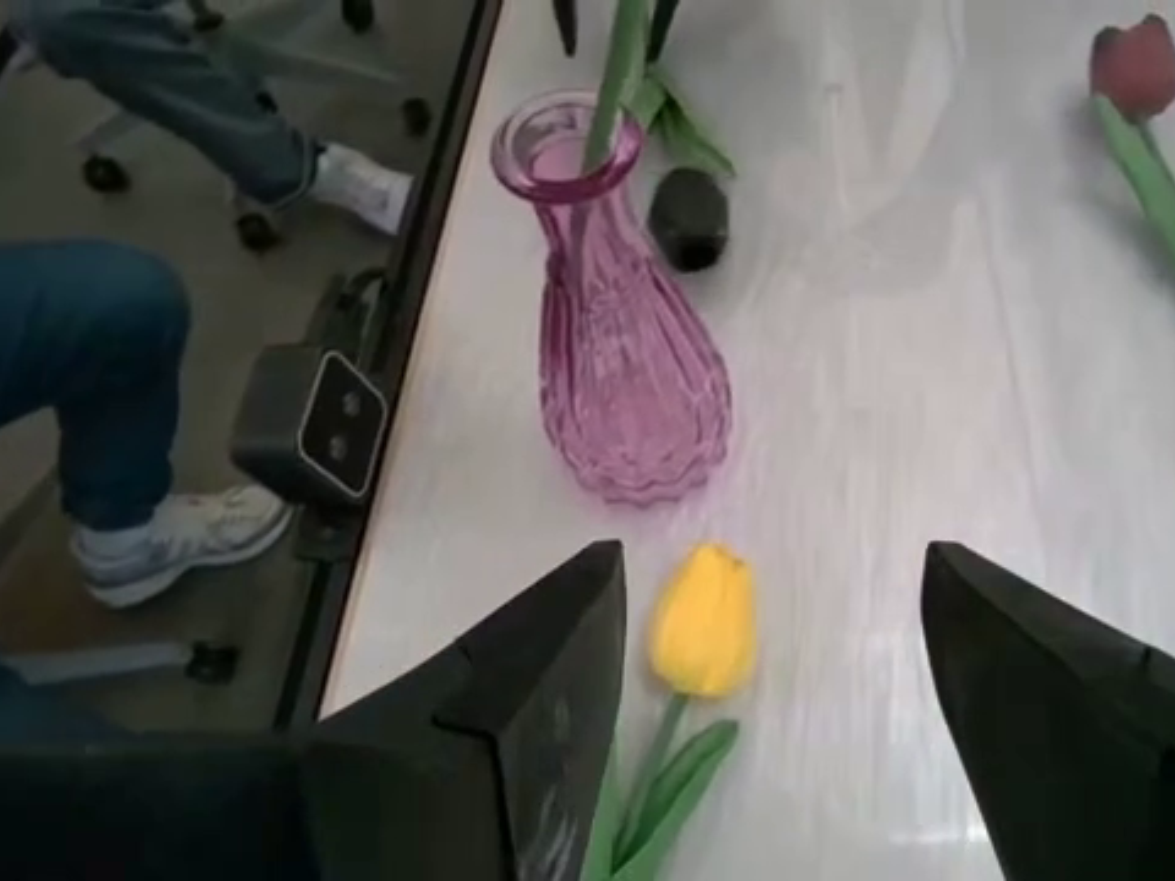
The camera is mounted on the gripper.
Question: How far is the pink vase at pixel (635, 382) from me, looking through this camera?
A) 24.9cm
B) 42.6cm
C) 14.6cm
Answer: A) 24.9cm

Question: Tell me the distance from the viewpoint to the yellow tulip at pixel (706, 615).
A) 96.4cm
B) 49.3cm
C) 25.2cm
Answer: C) 25.2cm

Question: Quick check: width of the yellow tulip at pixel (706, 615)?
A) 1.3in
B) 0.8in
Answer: A) 1.3in

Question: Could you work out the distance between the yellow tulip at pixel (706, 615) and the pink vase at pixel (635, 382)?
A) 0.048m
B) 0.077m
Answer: B) 0.077m

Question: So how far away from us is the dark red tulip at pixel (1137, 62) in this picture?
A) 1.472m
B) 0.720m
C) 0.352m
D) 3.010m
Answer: C) 0.352m

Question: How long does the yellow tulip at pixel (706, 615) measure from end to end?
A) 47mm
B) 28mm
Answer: A) 47mm

